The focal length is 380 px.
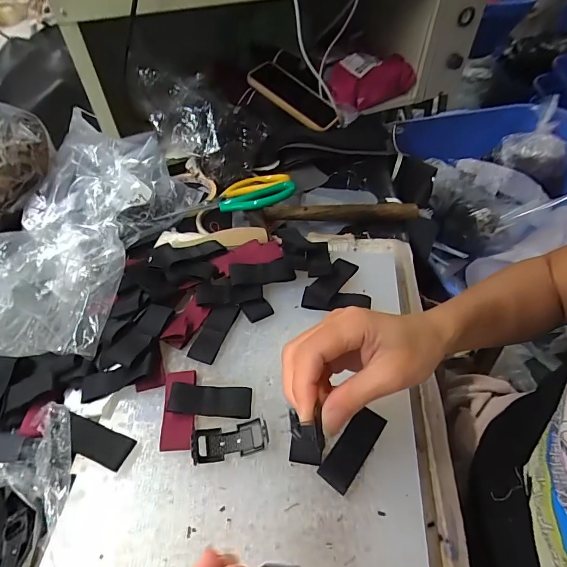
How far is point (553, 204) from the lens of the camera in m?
0.753

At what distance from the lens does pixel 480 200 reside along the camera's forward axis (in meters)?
0.800

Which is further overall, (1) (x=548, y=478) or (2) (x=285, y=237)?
(2) (x=285, y=237)

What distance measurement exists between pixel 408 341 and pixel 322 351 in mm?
59

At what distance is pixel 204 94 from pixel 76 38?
194mm

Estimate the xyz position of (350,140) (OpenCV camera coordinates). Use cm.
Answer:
(11.2, -23.7, 63.3)

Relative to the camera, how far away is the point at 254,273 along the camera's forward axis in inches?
15.47

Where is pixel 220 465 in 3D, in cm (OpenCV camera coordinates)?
(-4.8, 14.0, 29.3)

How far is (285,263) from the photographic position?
0.401 metres

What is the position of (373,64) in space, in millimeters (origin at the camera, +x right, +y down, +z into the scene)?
(162, -393, 685)

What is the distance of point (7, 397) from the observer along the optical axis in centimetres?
35.3

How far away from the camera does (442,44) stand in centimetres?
67.1

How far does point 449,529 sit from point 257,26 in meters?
0.671

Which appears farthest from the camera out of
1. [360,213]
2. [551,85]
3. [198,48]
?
[551,85]

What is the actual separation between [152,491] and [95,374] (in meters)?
0.118

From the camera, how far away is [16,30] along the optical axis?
81.1 centimetres

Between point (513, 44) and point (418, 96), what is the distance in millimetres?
1818

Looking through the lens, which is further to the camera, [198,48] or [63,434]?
[198,48]

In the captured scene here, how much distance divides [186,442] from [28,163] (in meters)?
0.405

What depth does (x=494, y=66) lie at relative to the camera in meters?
2.236

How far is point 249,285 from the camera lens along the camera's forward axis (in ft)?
1.261

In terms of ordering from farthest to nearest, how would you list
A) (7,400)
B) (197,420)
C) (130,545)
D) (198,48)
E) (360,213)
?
(198,48) → (360,213) → (7,400) → (197,420) → (130,545)

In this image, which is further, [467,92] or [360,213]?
[467,92]
